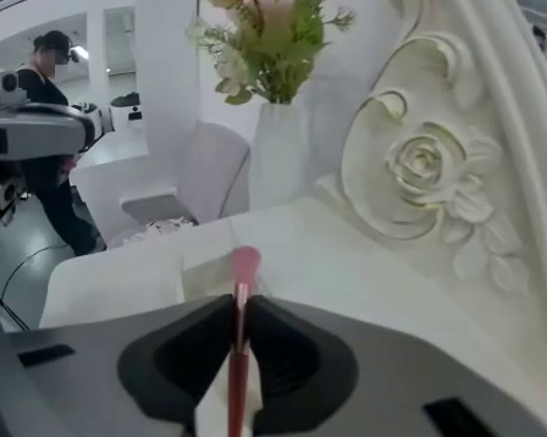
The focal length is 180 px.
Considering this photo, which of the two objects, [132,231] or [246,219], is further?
[132,231]

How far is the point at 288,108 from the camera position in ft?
0.655

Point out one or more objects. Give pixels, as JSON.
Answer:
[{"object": "brush", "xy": [244, 264]}]

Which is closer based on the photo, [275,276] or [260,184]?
[275,276]

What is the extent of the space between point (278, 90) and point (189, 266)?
0.220 m

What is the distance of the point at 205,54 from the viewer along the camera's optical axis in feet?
1.649

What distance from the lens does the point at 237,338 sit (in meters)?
0.101

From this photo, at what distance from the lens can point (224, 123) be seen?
0.514 meters

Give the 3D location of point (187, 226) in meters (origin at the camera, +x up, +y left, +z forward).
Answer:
(-0.037, 0.353, 0.706)

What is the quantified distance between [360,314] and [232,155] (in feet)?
1.380

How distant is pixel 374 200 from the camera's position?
180mm

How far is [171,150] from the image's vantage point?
695 millimetres

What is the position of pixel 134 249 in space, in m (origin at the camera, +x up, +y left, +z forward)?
(-0.056, 0.226, 0.252)

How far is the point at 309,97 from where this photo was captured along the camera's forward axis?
9.78 inches

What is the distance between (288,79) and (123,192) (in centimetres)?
85.2

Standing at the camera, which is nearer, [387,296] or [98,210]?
[387,296]

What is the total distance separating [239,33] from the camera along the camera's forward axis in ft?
0.402

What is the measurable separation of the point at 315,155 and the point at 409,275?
0.653 ft
